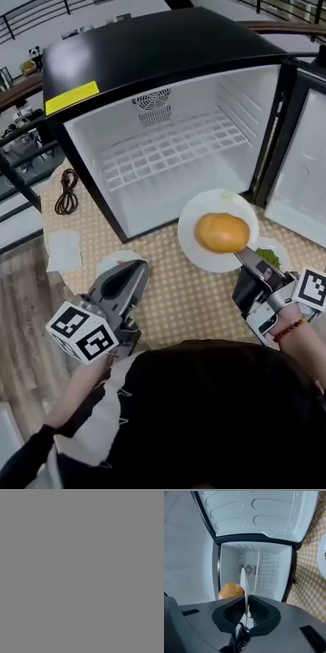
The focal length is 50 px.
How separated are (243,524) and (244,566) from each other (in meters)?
0.367

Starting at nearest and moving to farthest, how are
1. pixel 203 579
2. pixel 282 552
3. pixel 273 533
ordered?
1. pixel 273 533
2. pixel 282 552
3. pixel 203 579

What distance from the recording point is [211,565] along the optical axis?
1.338 metres

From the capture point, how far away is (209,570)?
1.384 m

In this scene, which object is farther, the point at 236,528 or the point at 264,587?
the point at 264,587

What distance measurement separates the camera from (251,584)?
1.730ft

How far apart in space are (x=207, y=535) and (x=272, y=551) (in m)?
1.846

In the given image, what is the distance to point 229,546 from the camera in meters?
0.340

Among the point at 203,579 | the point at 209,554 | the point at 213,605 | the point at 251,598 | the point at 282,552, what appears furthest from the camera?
the point at 203,579

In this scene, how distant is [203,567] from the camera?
146.0 cm

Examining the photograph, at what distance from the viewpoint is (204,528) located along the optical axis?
1.216m

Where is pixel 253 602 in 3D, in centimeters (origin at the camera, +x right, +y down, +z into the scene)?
(1.4, 5.4, 8.9)

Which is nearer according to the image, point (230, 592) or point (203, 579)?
point (230, 592)

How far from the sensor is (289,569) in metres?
0.239

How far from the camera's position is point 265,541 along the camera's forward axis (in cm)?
23.0

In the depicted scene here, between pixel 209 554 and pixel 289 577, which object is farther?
pixel 209 554

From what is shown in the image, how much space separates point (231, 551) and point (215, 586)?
1.501m

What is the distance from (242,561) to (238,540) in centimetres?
26.1

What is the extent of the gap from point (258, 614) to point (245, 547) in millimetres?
367

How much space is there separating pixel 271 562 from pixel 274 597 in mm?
289

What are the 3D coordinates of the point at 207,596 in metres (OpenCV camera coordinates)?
(-1.415, 0.930, 1.703)

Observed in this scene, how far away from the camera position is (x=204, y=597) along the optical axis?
177.0 cm

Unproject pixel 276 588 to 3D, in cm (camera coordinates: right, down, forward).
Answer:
(23.6, 12.6, 35.7)
